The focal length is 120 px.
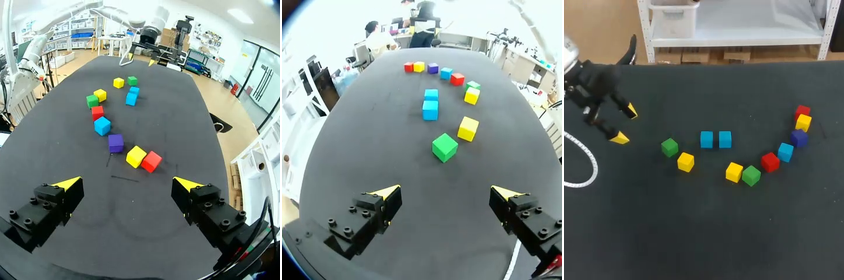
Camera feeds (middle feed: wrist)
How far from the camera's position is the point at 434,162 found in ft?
0.677

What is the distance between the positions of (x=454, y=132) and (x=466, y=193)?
0.124 meters

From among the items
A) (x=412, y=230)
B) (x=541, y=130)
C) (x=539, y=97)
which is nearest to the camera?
(x=412, y=230)

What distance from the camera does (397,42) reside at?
1.874 m

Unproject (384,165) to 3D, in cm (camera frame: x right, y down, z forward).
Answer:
(-6.8, 4.4, 21.0)

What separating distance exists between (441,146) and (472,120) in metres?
0.085

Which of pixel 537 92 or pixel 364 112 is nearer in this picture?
pixel 364 112

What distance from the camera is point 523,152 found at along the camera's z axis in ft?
0.647

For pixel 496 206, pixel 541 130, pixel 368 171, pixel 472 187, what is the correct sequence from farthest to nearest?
pixel 541 130
pixel 368 171
pixel 472 187
pixel 496 206

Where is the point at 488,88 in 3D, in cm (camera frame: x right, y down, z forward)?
(20.9, -17.2, 33.5)

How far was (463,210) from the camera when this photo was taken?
0.156 m

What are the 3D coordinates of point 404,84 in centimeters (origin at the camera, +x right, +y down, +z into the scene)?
(-6.2, -17.5, 36.1)

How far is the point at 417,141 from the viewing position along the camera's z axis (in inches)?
9.21

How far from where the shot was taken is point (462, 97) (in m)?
0.305

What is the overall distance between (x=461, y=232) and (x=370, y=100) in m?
0.376

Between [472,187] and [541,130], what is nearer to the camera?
[472,187]

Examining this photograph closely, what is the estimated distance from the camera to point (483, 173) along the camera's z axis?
0.609ft

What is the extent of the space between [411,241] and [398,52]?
85.2cm

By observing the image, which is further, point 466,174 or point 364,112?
point 364,112

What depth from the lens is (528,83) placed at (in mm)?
1438

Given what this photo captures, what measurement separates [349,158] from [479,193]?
0.822ft

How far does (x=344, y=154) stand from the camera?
228 millimetres
